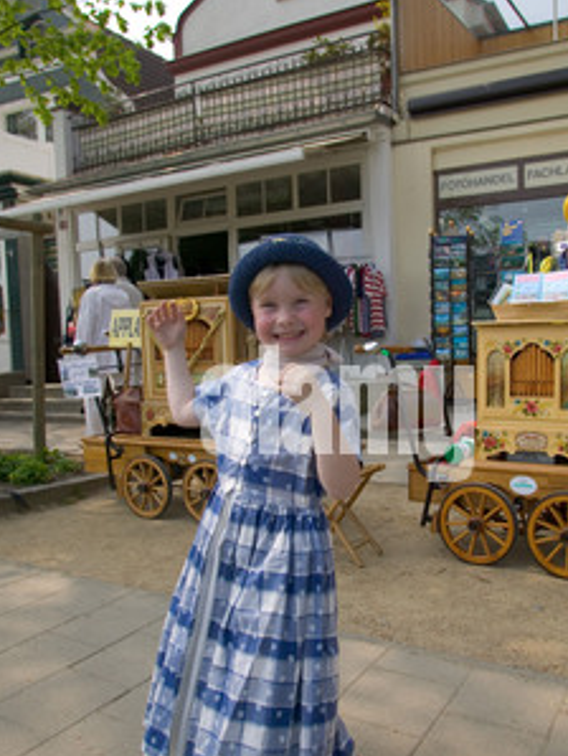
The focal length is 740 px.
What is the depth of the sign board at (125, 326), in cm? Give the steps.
Opposite edges: (125, 309), (125, 349)
Real span ≈ 31.3 cm
Span in the image = 349 − 309 = 40 px
Depth = focal length × real span ÷ span in the image = 740 × 31.3 ÷ 40 = 579.0 cm
